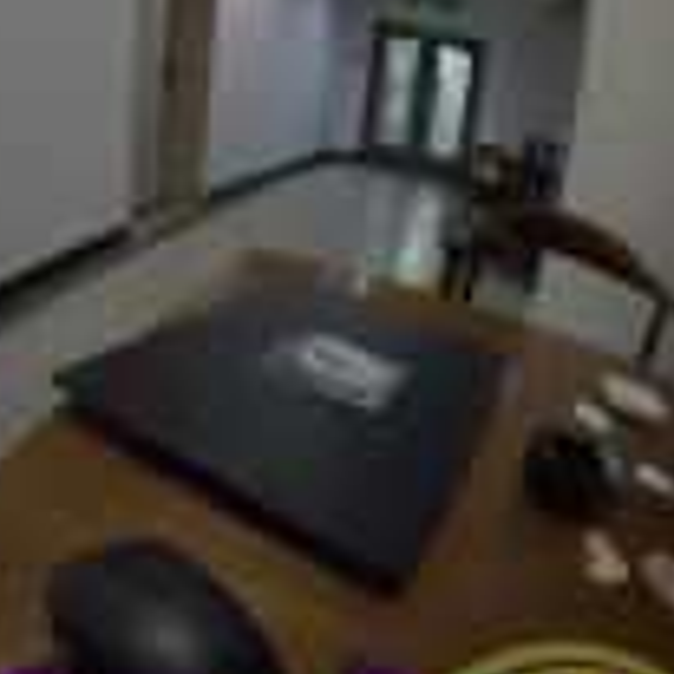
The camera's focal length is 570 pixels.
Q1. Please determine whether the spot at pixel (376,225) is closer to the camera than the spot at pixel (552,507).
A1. no

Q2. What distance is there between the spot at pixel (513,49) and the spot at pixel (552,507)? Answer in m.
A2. Somewhere around 7.07 m.

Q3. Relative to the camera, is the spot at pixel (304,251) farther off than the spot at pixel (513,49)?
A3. no

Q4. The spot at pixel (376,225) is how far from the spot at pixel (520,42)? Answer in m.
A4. They're about 3.83 m apart.

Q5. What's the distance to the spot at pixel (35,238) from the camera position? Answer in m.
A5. 2.19 m, roughly.

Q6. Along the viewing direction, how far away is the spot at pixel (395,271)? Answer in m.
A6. Around 3.29 m.

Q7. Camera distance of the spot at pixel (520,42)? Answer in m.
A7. That's 5.94 m.

